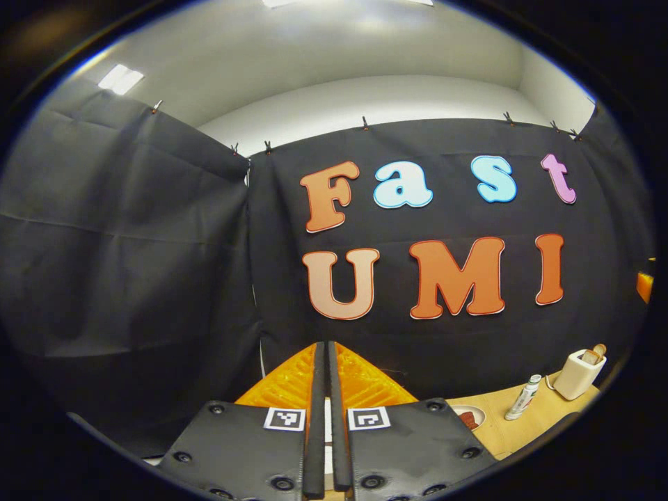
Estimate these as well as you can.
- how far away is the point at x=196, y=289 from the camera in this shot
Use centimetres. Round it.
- 70 centimetres
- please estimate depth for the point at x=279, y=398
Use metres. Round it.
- 0.08 metres
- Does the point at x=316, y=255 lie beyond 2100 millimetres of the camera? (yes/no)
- no
